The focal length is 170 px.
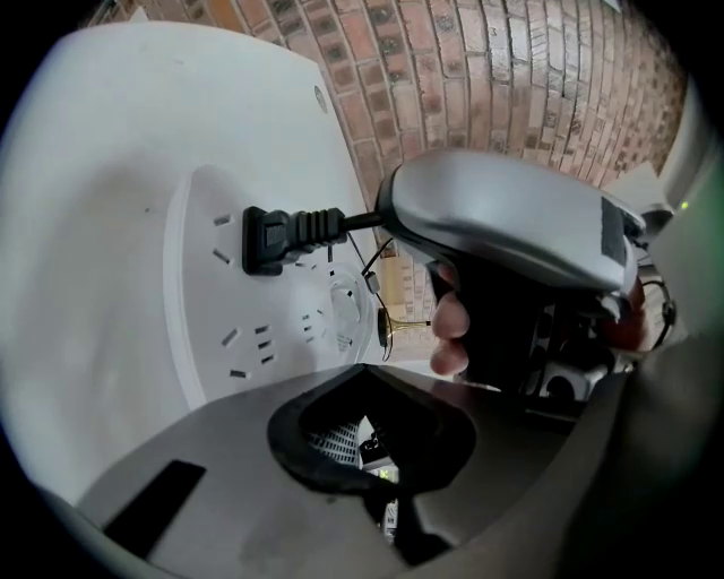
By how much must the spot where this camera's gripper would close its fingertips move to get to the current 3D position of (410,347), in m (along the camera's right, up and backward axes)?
(0.633, -0.794, -2.073)

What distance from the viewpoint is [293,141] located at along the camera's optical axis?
0.475ft

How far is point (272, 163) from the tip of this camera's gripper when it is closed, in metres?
0.18

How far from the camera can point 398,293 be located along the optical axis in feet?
2.09

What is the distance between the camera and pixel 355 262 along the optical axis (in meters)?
0.33

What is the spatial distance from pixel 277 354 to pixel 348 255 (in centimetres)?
22.0

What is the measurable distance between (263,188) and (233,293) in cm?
8.1

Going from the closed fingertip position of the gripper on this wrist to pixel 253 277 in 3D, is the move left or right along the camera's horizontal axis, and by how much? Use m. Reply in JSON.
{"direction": "left", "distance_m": 0.076}

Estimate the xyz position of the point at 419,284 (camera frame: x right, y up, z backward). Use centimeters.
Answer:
(31.0, 0.4, -91.0)

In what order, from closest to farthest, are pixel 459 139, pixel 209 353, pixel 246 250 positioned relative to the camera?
pixel 209 353, pixel 246 250, pixel 459 139

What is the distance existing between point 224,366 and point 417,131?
1.767 ft

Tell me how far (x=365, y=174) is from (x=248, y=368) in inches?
20.24

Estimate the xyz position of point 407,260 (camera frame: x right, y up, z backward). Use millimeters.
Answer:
(204, 111, -752)

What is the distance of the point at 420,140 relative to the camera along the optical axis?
13.64 inches

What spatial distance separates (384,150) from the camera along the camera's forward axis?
0.38 m

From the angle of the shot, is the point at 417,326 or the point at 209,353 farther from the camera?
the point at 417,326

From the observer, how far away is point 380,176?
17.40 inches

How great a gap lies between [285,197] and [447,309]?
0.15m

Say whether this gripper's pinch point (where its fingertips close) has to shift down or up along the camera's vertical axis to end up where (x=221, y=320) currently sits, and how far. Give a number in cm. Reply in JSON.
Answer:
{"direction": "up", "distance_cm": 3.5}

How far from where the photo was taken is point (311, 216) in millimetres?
77

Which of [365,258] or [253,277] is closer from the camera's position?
[253,277]

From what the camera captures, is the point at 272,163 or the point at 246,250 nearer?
the point at 246,250

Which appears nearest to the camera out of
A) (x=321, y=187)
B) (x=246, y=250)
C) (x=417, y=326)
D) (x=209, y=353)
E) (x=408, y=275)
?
(x=209, y=353)

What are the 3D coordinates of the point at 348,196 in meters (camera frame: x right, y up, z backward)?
(-0.029, 0.193, -0.344)

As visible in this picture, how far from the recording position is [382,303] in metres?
0.56

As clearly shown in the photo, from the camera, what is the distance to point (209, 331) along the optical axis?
0.210 feet

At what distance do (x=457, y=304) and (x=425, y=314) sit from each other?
127.7 centimetres
